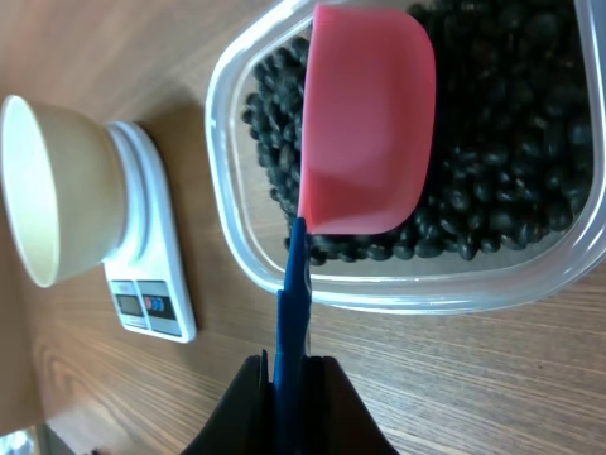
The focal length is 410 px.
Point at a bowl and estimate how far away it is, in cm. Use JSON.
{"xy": [59, 159], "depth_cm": 30.6}
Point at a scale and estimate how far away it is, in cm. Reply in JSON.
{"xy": [143, 263], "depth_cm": 39.2}
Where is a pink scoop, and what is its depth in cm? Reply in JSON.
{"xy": [370, 82], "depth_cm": 10.9}
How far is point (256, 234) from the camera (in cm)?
19.9
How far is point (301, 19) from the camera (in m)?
0.153
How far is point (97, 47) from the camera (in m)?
0.455
